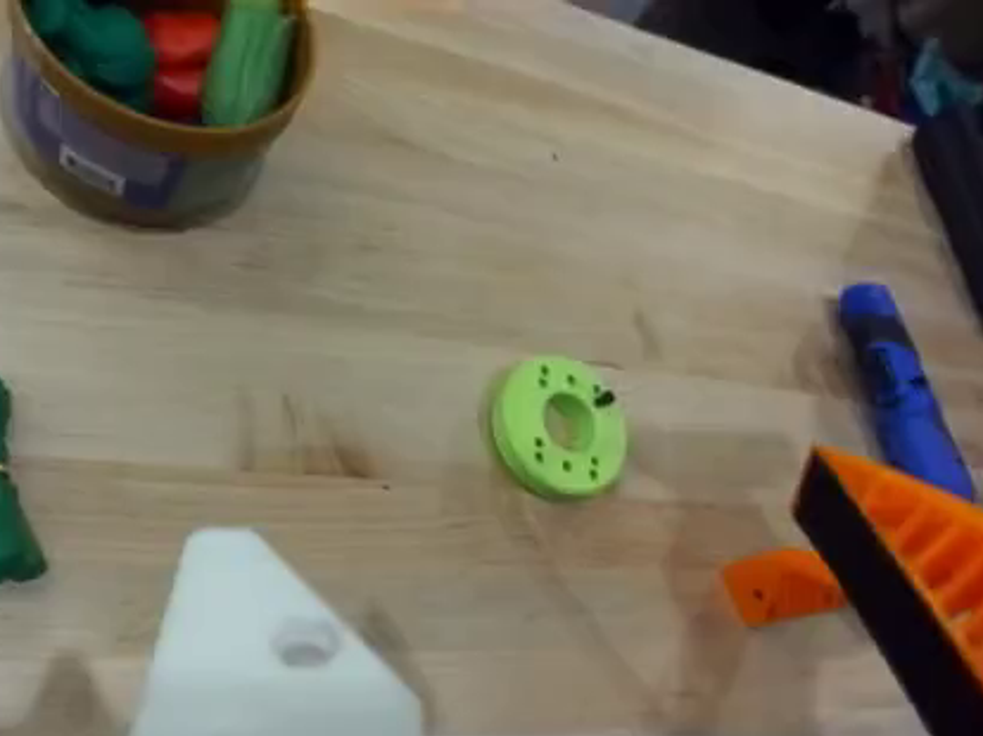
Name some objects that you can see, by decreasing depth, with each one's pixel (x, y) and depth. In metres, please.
1. green plastic ring: [559, 428]; 0.536 m
2. red toy vegetable: [176, 91]; 0.431 m
3. light green toy celery: [248, 70]; 0.422 m
4. round basket: [108, 160]; 0.402 m

